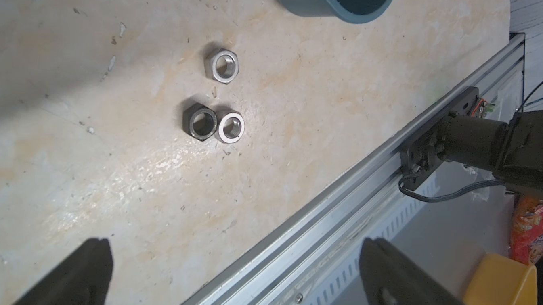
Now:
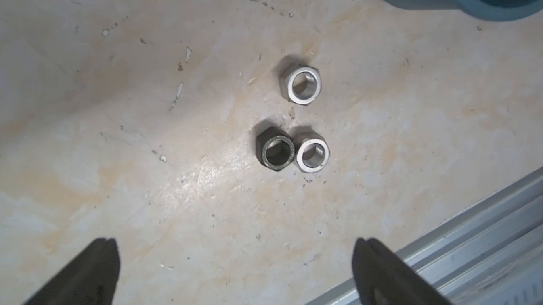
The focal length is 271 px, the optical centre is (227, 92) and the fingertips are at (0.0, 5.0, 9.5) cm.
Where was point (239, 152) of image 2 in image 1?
[167, 126]
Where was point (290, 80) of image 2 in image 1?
[214, 60]
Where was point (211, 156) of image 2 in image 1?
[141, 129]
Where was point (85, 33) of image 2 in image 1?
out of view
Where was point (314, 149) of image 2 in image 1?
[232, 123]
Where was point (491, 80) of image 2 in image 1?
[352, 77]
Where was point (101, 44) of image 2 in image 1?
[29, 7]
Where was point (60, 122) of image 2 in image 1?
out of view
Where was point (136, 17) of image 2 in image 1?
out of view
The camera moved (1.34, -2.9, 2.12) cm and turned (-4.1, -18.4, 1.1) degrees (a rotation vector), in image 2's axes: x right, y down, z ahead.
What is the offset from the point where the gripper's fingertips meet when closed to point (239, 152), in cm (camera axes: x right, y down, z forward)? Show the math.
Match in image 1: (167, 126)
Lens distortion: small
With the camera's turn undone = (167, 126) rotated by (4.1, 18.4, -1.1) degrees = (256, 106)
Disparity in y = 106 − 152 = -46 px
Pixels from centre = 106 − 92 = 14 px
Depth = (focal length × move down − pixels from centre × move ahead) / disparity = (271 × (-2.9) − 14 × 2.12) / (-46) = (-785.9 − 29.68) / (-46) = -815.58 / (-46) = 17.7 cm
Right of the camera ≈ 0.8 cm
Down from the camera ≈ 3.6 cm
Offset = (right, down, depth) − fingertips = (0.8, 3.6, 17.7) − (0.0, 5.0, 9.5) = (0.8, -1.4, 8.2) cm
Between the fingers? no
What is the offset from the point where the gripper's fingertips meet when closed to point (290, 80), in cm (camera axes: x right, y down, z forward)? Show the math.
Match in image 1: (214, 60)
Lens distortion: small
With the camera's turn undone = (214, 60) rotated by (4.1, 18.4, -1.1) degrees = (302, 38)
Disparity in y = 38 − 80 = -42 px
Pixels from centre = 38 − 92 = -54 px
Depth = (focal length × move down − pixels from centre × move ahead) / disparity = (271 × (-2.9) − (-54) × 2.12) / (-42) = (-785.9 − (-114.48)) / (-42) = -671.42 / (-42) = 16.0 cm
Right of the camera = (x − centre x) × depth / focal length = (290 − 227) × 16.0 / 271 = 3.7 cm
Down from the camera = (y − centre y) × depth / focal length = (80 − 92) × 16.0 / 271 = -0.7 cm
Offset = (right, down, depth) − fingertips = (3.7, -0.7, 16.0) − (0.0, 5.0, 9.5) = (3.7, -5.7, 6.5) cm
Between the fingers? no
